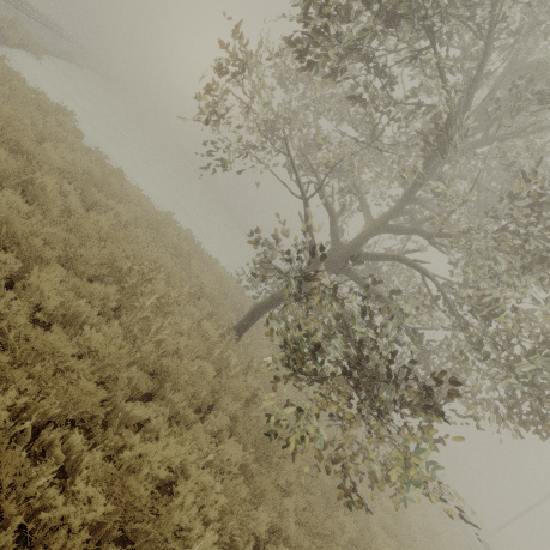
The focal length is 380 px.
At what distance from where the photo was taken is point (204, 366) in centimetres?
757

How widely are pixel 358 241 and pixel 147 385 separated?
6623 millimetres

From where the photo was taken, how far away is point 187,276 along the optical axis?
41.2 ft

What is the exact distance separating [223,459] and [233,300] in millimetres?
8814

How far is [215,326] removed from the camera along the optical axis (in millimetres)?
9472

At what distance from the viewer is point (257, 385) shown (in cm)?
890

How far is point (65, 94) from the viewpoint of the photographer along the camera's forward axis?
2130 cm

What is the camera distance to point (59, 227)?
6750mm

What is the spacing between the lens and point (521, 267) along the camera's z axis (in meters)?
6.74

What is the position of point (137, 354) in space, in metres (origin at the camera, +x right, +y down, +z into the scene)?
(-2.17, 1.25, 5.85)

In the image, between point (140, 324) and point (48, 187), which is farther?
point (48, 187)

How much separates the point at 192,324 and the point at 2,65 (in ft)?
32.4

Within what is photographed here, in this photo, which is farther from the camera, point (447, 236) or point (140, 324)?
point (447, 236)

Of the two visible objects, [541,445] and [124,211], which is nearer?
[124,211]

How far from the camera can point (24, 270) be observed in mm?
5194

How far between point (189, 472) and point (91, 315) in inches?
106

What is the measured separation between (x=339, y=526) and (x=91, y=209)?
9.22m

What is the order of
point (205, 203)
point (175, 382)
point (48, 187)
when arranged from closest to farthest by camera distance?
1. point (175, 382)
2. point (48, 187)
3. point (205, 203)

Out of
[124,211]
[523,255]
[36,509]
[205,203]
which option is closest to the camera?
[36,509]

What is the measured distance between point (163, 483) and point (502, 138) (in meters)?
10.4

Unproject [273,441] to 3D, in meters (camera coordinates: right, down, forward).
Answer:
(-0.04, 3.11, 6.96)
